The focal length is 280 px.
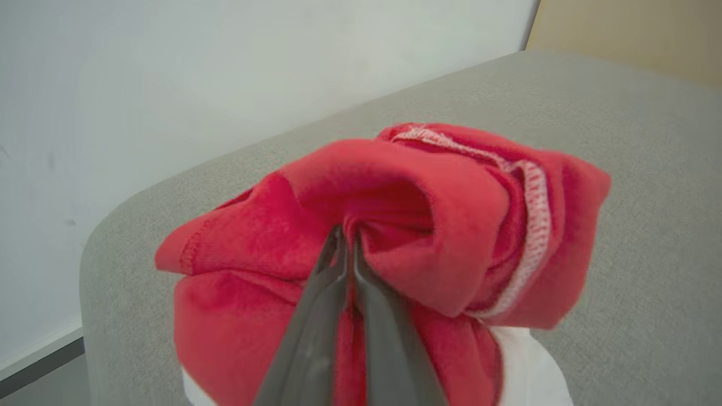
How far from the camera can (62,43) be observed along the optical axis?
0.927 ft

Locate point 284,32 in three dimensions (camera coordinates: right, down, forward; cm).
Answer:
(-11.6, -26.3, 42.2)

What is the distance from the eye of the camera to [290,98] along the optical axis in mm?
486

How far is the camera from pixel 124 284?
188 mm

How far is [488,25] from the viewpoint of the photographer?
714 millimetres

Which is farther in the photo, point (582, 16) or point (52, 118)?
point (582, 16)

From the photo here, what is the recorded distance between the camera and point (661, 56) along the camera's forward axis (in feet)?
1.685

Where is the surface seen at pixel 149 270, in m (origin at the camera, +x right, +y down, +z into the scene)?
(-0.147, 0.048, 0.191)

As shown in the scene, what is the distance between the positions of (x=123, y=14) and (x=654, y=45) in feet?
2.952

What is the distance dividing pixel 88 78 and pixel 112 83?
0.93 inches

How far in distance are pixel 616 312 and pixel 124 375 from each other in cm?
29.4

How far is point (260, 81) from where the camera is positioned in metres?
0.440

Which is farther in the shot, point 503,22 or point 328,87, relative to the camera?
point 503,22

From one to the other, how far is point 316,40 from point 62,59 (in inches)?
13.00

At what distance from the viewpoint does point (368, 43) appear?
1.712ft

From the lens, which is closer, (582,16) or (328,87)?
(328,87)

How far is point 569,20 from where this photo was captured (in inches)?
25.00
